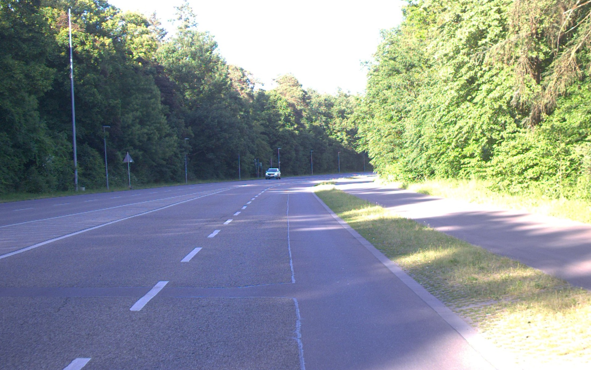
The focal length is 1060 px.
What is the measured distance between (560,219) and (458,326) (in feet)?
60.2

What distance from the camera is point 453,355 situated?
8948mm

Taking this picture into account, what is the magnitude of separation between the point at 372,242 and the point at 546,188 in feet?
49.1

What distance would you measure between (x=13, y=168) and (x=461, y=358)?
60160mm

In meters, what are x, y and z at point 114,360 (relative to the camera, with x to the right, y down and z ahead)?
(-1.45, 1.40, 8.55)

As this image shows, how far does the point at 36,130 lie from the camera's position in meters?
69.1

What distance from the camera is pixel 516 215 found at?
30.9 m

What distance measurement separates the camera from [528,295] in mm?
12744

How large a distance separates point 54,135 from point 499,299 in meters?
65.0

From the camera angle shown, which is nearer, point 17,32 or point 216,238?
point 216,238

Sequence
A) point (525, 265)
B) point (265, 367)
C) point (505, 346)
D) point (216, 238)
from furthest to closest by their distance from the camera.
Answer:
point (216, 238), point (525, 265), point (505, 346), point (265, 367)

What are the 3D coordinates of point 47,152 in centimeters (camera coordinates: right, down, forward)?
(-1644, -214, 7034)

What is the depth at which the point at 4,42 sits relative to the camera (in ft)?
192

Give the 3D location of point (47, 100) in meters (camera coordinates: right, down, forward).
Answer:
(-17.62, -5.95, 75.48)

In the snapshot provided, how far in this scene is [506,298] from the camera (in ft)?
41.0

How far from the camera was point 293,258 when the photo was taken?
1827 centimetres

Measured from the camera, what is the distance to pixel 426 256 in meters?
18.4

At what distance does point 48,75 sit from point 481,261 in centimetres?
4733

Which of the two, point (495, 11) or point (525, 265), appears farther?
point (495, 11)

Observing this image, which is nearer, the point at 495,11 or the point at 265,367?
the point at 265,367

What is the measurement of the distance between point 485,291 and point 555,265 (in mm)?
3393

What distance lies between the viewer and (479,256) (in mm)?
17466

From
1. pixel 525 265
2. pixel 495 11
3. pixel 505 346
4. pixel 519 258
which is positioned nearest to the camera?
pixel 505 346
